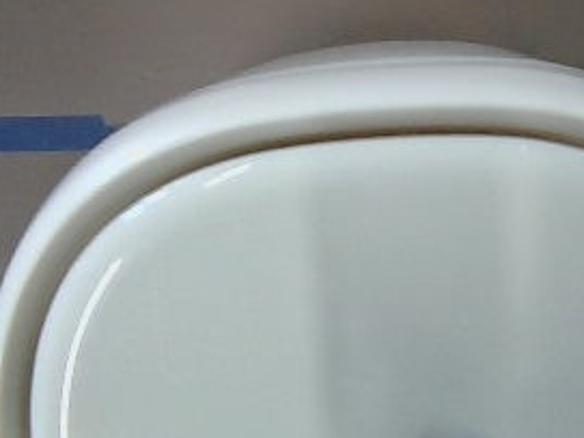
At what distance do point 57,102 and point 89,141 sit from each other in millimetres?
14

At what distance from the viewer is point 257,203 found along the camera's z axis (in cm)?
15.4

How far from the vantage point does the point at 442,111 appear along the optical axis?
151 mm

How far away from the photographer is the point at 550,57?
26.9 centimetres

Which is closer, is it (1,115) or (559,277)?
(559,277)

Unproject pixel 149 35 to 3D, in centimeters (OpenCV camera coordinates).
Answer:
(-3.9, -5.1, 27.7)

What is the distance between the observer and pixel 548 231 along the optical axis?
15.1 centimetres

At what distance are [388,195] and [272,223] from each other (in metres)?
0.02

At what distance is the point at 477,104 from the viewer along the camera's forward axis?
5.94 inches

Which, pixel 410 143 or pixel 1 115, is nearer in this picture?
pixel 410 143

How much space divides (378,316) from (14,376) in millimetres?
62

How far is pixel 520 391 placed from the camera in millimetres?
159

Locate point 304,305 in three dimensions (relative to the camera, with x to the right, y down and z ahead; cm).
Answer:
(0.2, 1.3, 15.8)

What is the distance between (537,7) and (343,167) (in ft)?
0.46

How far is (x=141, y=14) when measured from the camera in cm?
27.6

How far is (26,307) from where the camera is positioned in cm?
16.9

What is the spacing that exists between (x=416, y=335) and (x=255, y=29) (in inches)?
5.51

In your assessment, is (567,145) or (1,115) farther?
(1,115)

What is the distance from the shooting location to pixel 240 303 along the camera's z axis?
0.16 metres

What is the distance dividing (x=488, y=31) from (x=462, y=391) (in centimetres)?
13.8

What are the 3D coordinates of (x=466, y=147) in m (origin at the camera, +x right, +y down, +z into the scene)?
(0.026, -0.011, 0.149)
